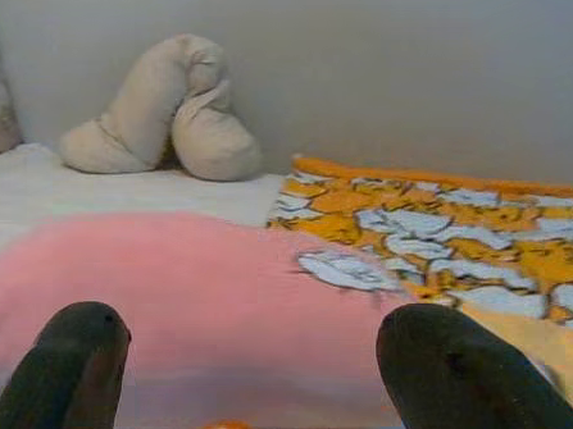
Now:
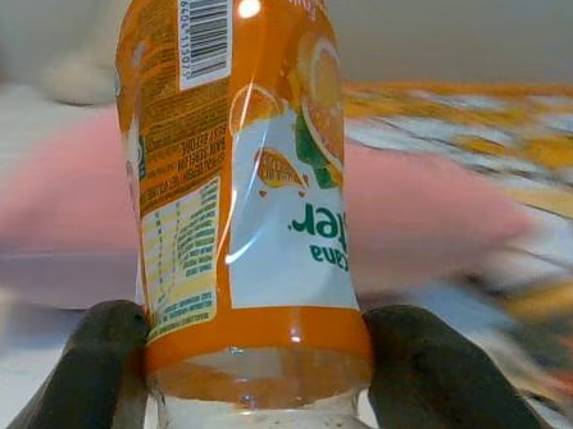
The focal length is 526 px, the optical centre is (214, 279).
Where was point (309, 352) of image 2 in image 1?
moved
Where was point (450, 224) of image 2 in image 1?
hidden
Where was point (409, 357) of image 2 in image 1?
on the gripper
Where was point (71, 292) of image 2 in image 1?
hidden
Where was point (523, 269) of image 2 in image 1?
hidden
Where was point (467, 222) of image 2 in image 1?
hidden
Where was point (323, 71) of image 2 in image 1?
moved
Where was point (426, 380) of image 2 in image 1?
on the gripper
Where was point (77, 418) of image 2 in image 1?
on the gripper
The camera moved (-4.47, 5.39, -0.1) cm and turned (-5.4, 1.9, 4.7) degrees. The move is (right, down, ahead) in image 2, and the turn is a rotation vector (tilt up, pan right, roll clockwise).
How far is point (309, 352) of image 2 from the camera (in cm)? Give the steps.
Same point in image 1: it moved, so can't triangulate
Depth by eye ≈ 8.2 cm
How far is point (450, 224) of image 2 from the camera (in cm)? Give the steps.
Same point in image 1: hidden, so can't triangulate
Depth by eye ≈ 32.8 cm
